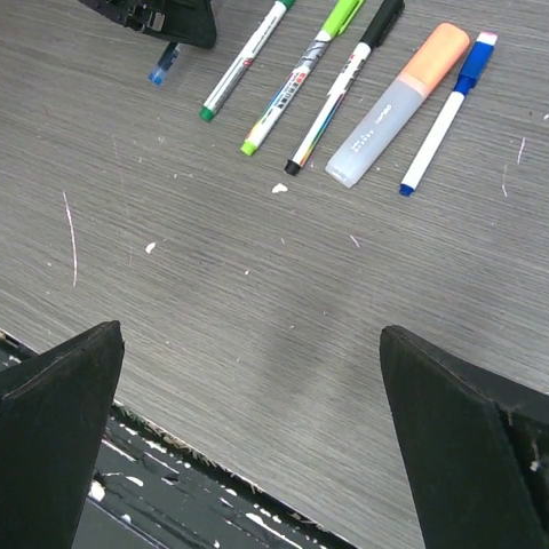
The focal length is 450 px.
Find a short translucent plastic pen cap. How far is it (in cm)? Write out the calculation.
Pixel: (448, 40)
Opposite edges: (412, 87), (459, 28)
Size in the image = √((459 − 412)² + (87 − 28)²) = 75 px
True size ≈ 4.5 cm
Distance from the camera = focal length × true size / size in the image = 450 × 4.5 / 75 = 27.0 cm
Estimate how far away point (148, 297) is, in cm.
33.5
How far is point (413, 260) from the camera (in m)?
0.284
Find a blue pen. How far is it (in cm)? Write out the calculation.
Pixel: (484, 46)
Opposite edges: (405, 194), (491, 33)
Size in the image = √((491 − 405)² + (194 − 33)²) = 183 px
True size ≈ 11.0 cm
Distance from the camera = focal length × true size / size in the image = 450 × 11.0 / 183 = 27.0 cm
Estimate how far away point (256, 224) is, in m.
0.317
